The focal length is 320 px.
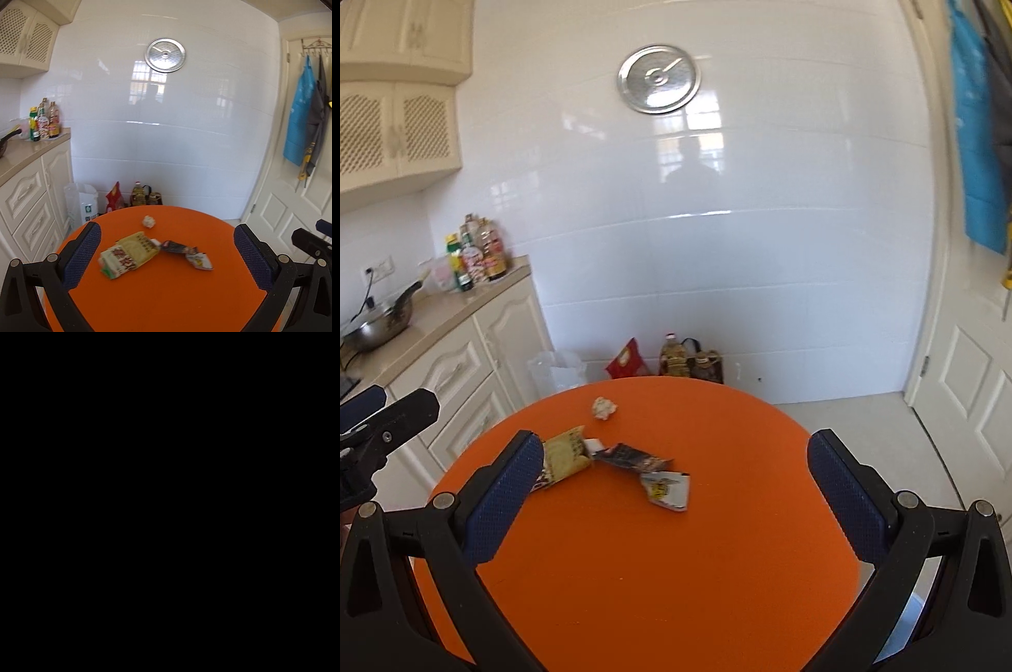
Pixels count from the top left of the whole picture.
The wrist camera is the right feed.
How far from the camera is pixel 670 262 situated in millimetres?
1220

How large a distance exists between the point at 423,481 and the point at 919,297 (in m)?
1.998

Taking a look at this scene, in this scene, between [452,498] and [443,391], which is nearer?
[452,498]

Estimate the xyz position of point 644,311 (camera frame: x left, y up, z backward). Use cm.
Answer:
(13.2, 10.5, -132.7)

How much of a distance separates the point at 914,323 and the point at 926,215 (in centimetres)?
50.7

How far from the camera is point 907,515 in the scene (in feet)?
0.183

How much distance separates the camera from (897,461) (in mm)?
1041

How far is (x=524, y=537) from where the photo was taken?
11.67 inches

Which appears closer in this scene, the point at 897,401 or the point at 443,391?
the point at 443,391

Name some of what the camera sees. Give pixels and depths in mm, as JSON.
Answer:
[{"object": "yellow-green snack wrapper", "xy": [566, 458], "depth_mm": 403}, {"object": "dark wrapper", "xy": [631, 458], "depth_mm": 398}, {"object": "white-and-yellow wrapper", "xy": [667, 489], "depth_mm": 354}, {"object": "round orange table", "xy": [680, 568], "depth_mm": 260}, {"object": "crumpled paper ball", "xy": [604, 409], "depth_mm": 486}]

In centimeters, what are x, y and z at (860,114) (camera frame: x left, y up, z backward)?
(-70.6, 84.4, -83.9)

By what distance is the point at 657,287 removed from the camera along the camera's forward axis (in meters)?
1.275

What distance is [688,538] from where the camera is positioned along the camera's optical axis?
11.55 inches

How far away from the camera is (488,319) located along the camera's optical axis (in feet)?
3.353

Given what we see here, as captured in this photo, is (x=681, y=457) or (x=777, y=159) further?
(x=777, y=159)

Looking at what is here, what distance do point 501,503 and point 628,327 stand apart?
51.66 inches

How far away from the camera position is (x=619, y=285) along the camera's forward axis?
1.287 metres

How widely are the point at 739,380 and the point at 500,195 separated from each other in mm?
1367
